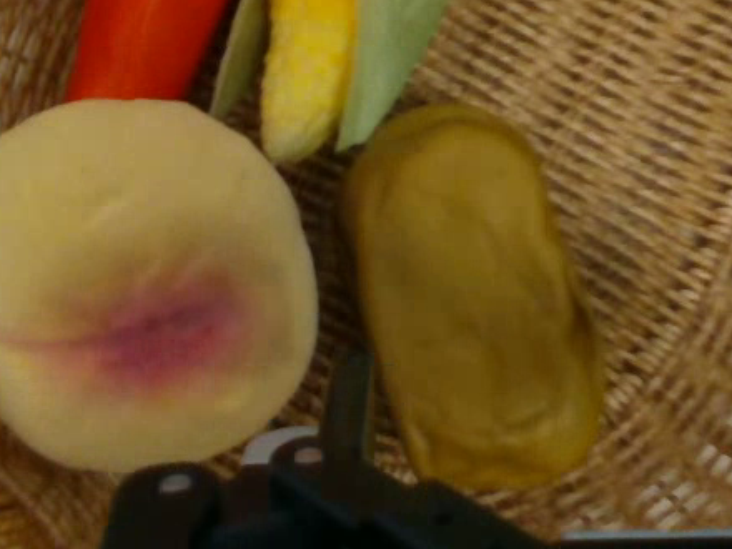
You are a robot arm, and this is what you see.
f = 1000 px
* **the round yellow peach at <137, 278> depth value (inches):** 7.8
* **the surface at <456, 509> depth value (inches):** 4.6
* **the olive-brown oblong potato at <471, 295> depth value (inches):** 9.6
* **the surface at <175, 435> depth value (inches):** 8.0
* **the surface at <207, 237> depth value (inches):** 7.9
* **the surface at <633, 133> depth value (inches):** 11.1
